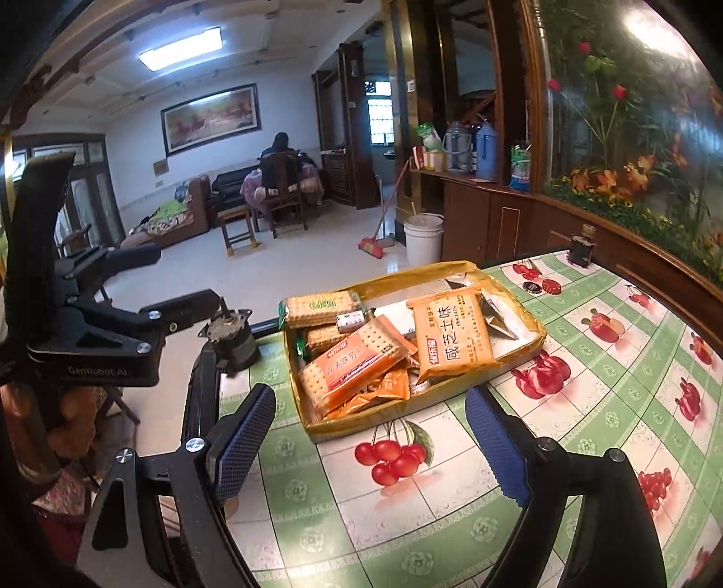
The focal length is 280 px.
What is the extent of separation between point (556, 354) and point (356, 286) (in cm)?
28.7

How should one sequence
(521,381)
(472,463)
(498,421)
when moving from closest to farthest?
1. (498,421)
2. (472,463)
3. (521,381)

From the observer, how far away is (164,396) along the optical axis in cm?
122.2

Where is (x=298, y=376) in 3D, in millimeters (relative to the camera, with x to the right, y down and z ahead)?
(-74, 69, 282)

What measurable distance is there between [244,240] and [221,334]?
3.23 m

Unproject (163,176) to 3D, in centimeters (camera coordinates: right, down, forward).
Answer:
(-370.0, -243.2, 355.4)

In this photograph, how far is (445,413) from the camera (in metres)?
0.26

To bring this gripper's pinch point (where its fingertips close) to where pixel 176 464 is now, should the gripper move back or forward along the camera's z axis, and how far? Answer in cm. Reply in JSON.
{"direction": "back", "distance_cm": 7.1}

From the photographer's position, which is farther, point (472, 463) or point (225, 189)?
point (225, 189)

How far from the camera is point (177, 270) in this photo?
2.67m

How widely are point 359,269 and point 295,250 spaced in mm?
841

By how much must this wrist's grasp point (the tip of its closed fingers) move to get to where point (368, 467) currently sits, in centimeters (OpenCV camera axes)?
(-0.1, 9.9, 8.9)

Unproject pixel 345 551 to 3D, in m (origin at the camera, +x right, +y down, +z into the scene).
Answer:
(-0.018, 0.183, 0.154)

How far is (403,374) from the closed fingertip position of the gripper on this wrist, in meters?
0.15

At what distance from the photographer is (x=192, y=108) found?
3.16 metres

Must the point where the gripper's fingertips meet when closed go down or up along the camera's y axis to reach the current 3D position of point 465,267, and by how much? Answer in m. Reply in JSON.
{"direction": "up", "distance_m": 0.105}

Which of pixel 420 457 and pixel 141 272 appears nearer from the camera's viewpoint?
pixel 420 457

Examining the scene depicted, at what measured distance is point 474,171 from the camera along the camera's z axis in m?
1.52

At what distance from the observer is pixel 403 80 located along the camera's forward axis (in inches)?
64.53

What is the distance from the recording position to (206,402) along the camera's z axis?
27.1 cm

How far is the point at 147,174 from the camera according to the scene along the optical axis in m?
3.40

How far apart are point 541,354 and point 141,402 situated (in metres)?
1.84

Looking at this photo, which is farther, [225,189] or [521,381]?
[225,189]

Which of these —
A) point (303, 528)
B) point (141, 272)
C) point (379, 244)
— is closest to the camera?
point (303, 528)

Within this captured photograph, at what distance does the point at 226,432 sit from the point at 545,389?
0.31m

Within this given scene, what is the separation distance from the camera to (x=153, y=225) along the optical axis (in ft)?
11.31

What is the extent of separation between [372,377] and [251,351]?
16.4 centimetres
